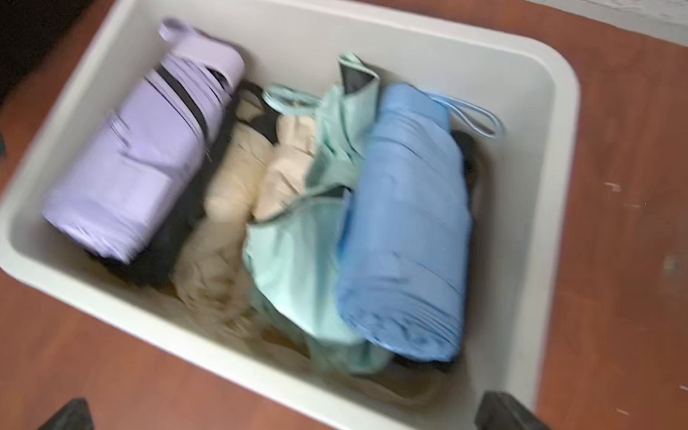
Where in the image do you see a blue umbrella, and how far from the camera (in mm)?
(406, 221), 218 mm

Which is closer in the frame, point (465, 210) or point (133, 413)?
point (465, 210)

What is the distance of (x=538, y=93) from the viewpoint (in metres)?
0.25

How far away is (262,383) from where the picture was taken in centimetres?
18.8

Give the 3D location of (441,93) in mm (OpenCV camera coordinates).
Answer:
(65, -78, 284)

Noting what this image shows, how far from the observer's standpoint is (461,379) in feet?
0.81

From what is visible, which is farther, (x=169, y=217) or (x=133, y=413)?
(x=133, y=413)

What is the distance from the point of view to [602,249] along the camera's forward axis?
0.35m

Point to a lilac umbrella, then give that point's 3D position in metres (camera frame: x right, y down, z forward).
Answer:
[146, 155], at (-0.124, -0.035, 0.240)

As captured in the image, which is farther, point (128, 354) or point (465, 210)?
point (128, 354)

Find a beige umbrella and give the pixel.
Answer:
(234,193)

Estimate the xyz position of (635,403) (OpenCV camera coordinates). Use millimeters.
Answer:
(203, 123, 322)

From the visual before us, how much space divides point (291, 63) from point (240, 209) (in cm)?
11.2

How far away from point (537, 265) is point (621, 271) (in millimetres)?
191

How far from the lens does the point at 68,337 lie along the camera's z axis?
32.9 cm

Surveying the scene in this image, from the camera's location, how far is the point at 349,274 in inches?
8.27

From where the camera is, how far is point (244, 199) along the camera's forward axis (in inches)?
12.15

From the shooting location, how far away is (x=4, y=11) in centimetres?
35.7

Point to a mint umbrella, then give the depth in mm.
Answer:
(296, 253), 217 mm

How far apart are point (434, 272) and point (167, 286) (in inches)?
7.59

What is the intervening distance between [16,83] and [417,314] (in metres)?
0.48
